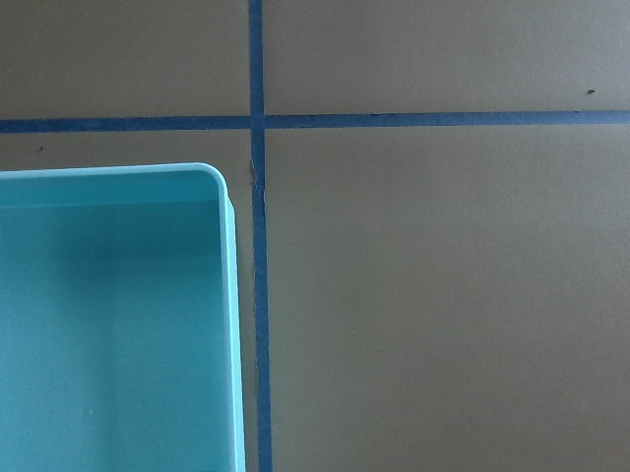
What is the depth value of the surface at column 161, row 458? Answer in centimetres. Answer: 33.7
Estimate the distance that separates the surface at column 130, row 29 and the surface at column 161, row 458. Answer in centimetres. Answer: 32.1
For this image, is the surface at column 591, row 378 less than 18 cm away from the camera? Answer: no
